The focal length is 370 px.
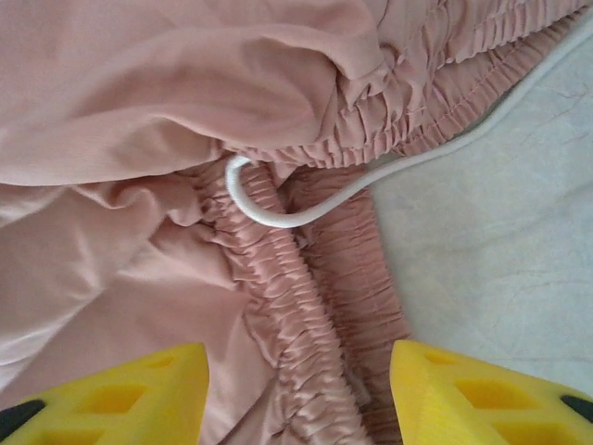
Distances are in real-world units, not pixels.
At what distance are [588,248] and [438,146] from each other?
2.69 inches

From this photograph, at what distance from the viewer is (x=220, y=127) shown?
117 millimetres

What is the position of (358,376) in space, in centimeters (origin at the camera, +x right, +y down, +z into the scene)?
(3.0, 7.0, 16.6)

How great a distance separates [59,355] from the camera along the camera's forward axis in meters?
0.18

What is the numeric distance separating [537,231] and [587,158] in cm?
3.1

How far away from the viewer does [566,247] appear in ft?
0.46

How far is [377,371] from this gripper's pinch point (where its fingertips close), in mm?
86

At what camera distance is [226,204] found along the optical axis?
0.509 feet

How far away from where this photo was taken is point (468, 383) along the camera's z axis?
0.228 feet

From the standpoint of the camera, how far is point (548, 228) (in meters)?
0.14

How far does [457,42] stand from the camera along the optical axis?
13.7 centimetres

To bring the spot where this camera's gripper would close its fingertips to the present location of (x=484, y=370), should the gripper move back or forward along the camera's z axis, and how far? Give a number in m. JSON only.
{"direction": "back", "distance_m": 0.021}

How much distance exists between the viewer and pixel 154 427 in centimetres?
6.2

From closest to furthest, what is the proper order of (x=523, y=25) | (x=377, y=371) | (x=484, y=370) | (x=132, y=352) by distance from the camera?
(x=484, y=370) < (x=523, y=25) < (x=377, y=371) < (x=132, y=352)

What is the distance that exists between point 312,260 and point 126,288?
0.319 ft

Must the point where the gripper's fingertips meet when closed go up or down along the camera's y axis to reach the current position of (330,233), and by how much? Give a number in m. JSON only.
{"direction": "up", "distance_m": 0.031}

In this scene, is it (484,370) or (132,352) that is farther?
(132,352)

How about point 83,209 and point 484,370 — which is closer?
point 484,370

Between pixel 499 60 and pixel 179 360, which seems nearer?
pixel 179 360

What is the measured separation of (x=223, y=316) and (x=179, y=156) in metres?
0.08

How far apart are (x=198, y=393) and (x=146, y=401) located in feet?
0.08

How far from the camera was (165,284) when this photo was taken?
0.18m

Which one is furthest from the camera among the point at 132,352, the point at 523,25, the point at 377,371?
the point at 132,352

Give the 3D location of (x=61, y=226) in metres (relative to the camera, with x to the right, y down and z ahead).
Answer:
(-0.094, 0.001, 0.148)

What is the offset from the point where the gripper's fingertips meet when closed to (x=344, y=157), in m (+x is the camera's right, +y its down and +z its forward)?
(0.018, -0.061, 0.047)

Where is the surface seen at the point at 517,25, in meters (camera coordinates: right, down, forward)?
(0.084, -0.074, 0.135)

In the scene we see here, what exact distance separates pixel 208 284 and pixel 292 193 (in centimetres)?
5.8
